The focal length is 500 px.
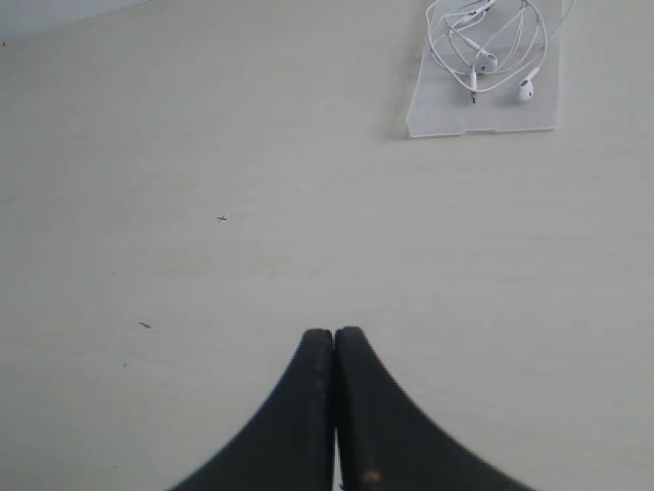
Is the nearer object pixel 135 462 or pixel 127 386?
pixel 135 462

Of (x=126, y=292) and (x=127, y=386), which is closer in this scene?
(x=127, y=386)

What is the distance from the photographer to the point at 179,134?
0.528m

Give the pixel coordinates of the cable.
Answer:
(489, 42)

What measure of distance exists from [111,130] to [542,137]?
45.4 cm

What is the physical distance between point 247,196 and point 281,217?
45mm

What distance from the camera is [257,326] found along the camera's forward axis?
36.6 centimetres

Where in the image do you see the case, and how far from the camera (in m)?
(439, 114), 0.411 m

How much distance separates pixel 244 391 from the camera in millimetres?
342

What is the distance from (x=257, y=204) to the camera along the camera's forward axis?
1.421ft

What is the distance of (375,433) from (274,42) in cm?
53.8

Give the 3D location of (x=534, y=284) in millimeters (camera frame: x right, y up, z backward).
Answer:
(128, -36, -310)

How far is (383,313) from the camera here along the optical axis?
1.101 feet

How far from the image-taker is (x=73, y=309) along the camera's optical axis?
0.444m

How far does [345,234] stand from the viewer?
382 mm

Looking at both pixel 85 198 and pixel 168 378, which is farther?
pixel 85 198

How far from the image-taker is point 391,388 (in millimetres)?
89

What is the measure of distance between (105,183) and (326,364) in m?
0.491

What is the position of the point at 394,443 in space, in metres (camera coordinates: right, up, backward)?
(0.010, -0.031, -0.072)
